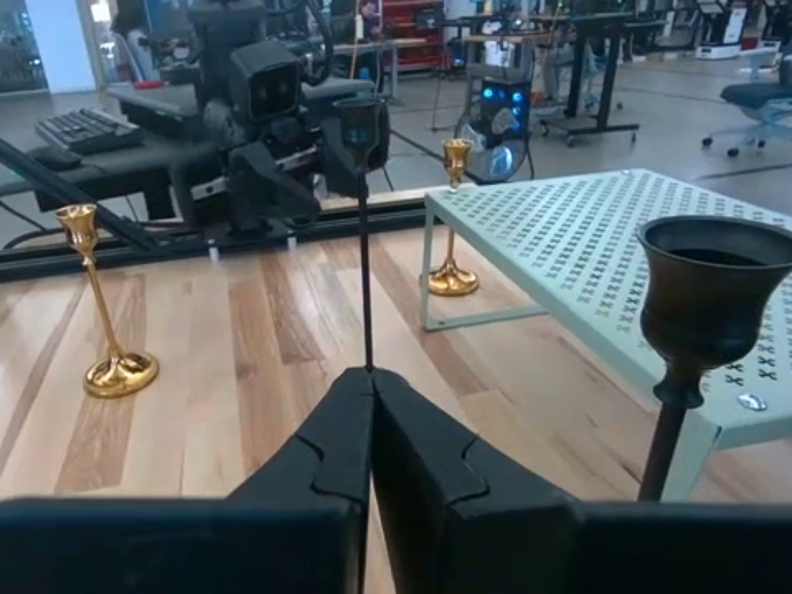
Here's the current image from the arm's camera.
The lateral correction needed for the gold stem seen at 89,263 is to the left.
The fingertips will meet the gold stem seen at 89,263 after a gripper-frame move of 199 mm left, 70 mm down and 325 mm forward.
